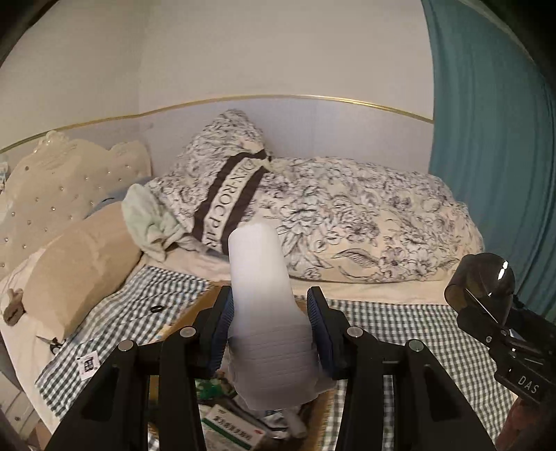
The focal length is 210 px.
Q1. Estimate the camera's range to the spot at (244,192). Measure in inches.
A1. ~22.6 in.

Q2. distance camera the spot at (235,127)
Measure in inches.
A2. ~33.8 in.

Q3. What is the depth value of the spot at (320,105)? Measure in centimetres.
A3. ~101.4 cm.

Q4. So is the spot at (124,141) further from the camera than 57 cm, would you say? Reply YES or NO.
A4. YES.

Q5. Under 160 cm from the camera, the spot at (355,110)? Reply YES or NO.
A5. YES.

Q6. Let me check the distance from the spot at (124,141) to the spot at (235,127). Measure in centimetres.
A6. ~103.1 cm.

